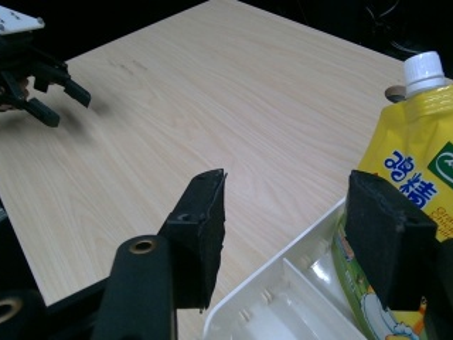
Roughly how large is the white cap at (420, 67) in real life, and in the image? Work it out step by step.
Physical size ≈ 2.1 cm
Edge pixels: (417, 55), (426, 89)
Apparent size = √((426 − 417)² + (89 − 55)²) = 35 px
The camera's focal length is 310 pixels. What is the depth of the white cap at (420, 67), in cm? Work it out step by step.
Distance = focal length × physical size / apparent size = 310 × 2.1 / 35 = 18.6 cm
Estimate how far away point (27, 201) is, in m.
0.393
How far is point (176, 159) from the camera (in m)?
0.418
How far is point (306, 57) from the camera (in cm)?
55.5
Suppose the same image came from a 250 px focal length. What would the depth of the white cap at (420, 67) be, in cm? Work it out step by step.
Distance = focal length × physical size / apparent size = 250 × 2.1 / 35 = 15.0 cm
